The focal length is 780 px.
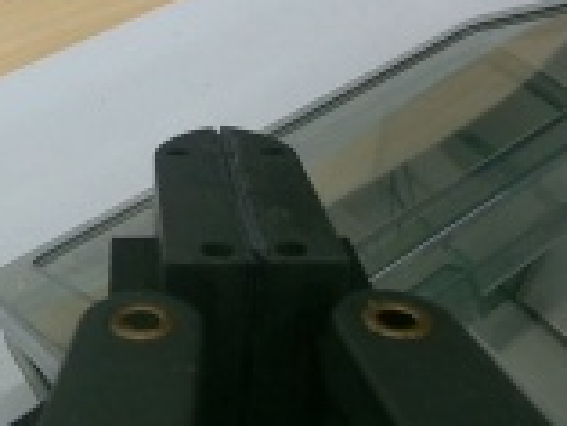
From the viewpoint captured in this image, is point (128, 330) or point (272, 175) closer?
point (128, 330)

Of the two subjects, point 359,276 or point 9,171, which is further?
point 9,171

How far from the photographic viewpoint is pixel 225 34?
352 millimetres

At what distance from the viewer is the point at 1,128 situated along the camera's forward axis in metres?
0.307

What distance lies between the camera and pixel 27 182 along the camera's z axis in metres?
0.290

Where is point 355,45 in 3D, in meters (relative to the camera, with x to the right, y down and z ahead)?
(0.031, -0.075, 0.352)

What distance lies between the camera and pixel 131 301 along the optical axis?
75 millimetres

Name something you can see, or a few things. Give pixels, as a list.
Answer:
- lid [507,95]

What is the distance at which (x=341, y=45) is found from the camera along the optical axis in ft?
1.153

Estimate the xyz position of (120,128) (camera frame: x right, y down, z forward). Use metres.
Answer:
(-0.066, -0.034, 0.310)

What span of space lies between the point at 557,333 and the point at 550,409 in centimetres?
2.6

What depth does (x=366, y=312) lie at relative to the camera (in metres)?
0.076

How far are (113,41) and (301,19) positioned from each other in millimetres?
87

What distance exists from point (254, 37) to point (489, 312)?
6.29 inches

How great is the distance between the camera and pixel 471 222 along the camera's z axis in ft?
0.427

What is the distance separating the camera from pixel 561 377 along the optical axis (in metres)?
0.252
